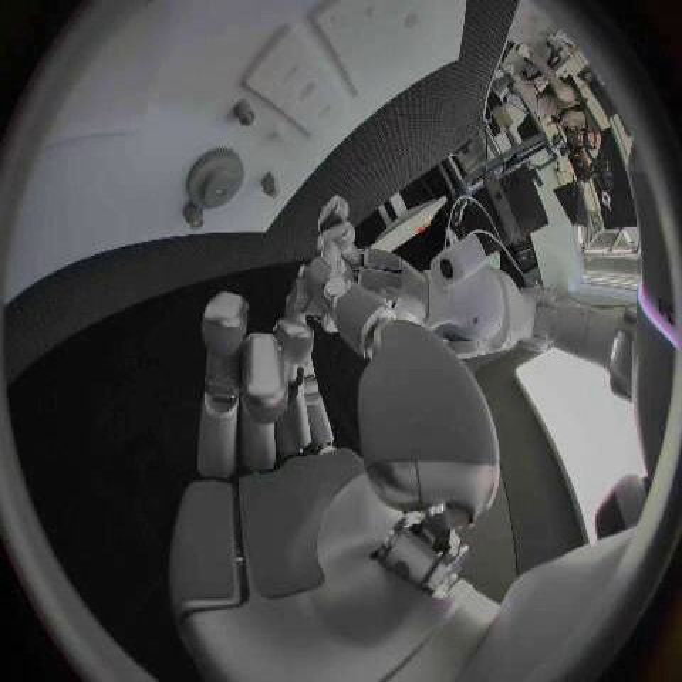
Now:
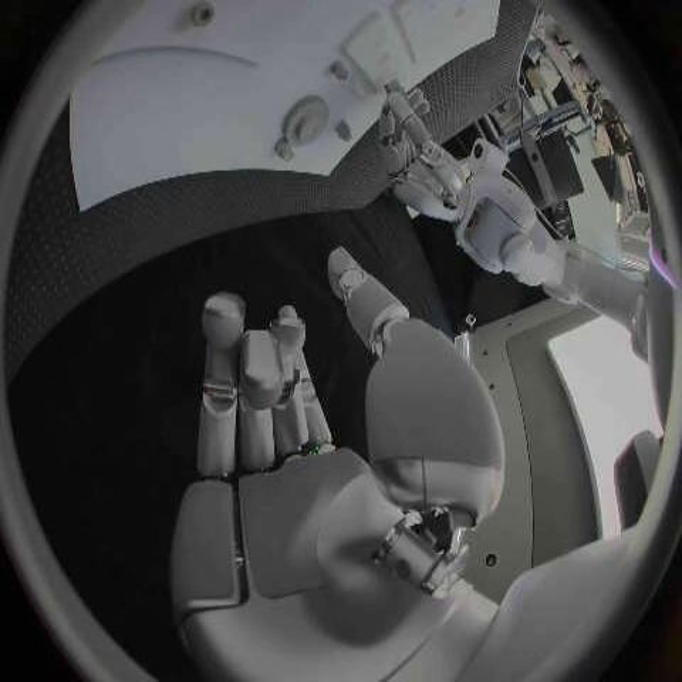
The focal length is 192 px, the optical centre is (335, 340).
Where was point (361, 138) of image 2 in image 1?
[298, 191]
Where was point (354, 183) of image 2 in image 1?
[300, 237]
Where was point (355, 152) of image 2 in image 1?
[293, 207]
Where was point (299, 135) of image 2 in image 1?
[204, 197]
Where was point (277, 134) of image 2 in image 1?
[183, 198]
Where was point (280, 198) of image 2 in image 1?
[209, 260]
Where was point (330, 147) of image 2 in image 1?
[256, 205]
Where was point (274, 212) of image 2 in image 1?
[206, 274]
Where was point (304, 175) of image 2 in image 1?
[233, 235]
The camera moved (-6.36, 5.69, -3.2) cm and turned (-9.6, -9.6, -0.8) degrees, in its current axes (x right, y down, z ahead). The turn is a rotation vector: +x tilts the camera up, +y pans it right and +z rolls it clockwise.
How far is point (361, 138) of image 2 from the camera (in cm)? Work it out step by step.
In image 1: (298, 191)
Lens distortion: too large to triangulate
Depth by eye ≈ 28.1 cm
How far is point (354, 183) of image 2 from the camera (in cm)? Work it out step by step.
In image 1: (300, 237)
Lens distortion: too large to triangulate
Depth by eye ≈ 46.4 cm
